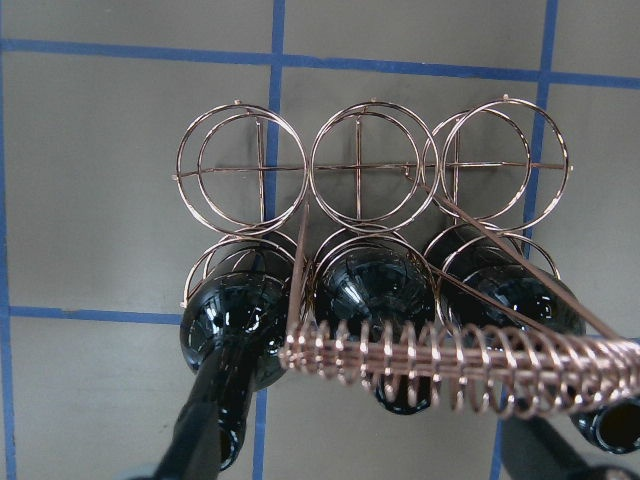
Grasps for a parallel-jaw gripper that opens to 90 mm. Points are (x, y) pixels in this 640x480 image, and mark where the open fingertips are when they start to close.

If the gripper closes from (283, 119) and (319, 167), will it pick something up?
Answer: No

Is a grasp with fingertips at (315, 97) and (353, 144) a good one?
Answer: Yes

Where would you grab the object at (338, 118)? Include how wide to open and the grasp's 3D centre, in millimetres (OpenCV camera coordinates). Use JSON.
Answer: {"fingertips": [[315, 97], [348, 147]], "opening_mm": 51, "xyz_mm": [5, -98, 398]}

